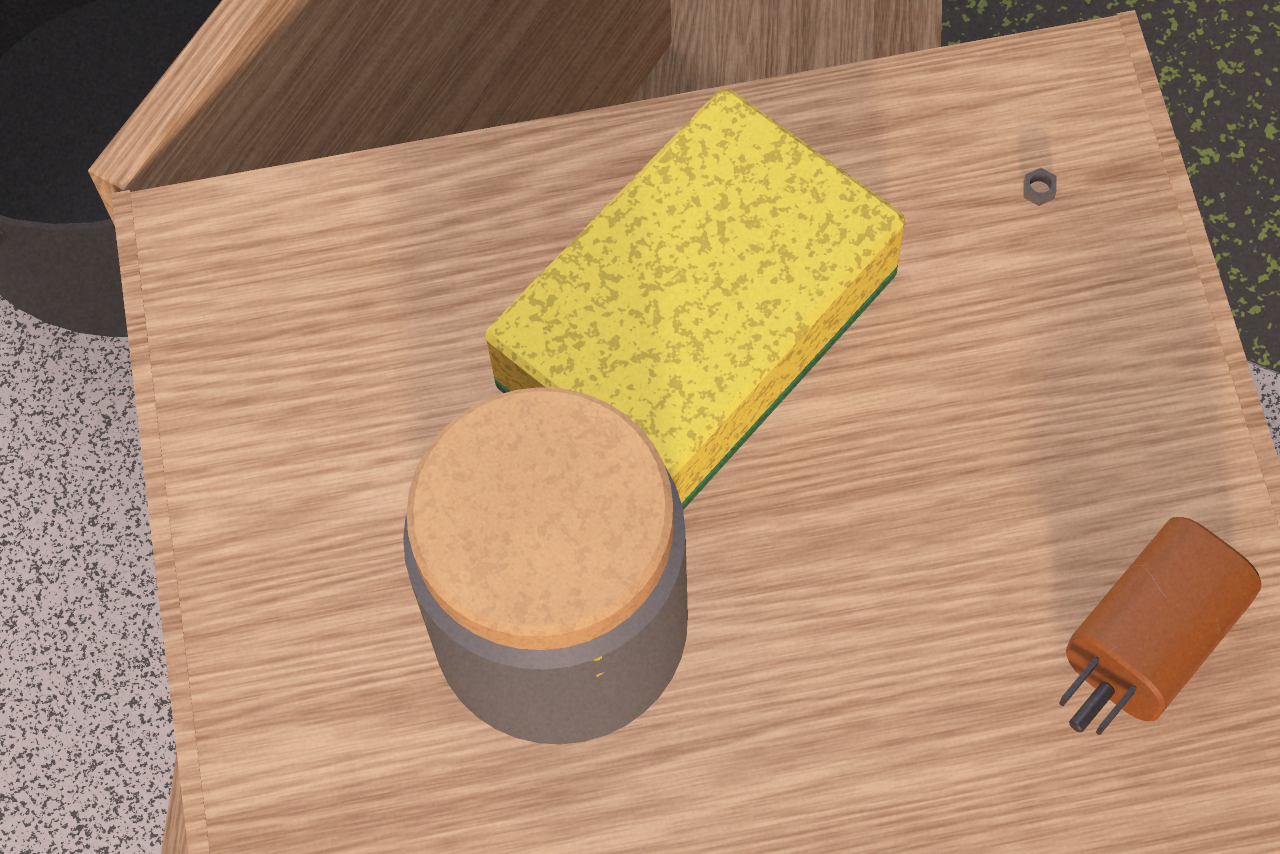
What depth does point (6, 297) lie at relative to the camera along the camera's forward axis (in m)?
1.150

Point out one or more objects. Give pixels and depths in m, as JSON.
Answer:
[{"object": "plug", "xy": [1159, 623], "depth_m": 0.664}, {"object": "sponge", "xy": [705, 287], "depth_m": 0.704}]

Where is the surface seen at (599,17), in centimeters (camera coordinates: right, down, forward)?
(-1.8, -18.4, 108.6)

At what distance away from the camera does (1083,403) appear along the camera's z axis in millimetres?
726

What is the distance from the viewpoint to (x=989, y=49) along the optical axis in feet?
2.543

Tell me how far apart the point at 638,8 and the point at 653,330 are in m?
0.461

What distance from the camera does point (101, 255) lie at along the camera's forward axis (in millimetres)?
1064

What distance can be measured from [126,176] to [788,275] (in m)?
0.218

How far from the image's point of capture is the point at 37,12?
1203 mm

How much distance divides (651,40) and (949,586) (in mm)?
527

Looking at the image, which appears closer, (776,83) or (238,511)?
(238,511)

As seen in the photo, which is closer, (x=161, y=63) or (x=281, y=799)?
(x=281, y=799)

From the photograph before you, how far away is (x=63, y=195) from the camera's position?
3.849 feet

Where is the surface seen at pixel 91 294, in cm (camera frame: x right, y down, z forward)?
(-25.0, -6.1, 110.2)

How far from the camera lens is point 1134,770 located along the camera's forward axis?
681mm

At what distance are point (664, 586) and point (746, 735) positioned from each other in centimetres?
8.4

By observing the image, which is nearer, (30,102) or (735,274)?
(735,274)

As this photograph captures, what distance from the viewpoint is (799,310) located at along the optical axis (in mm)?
700
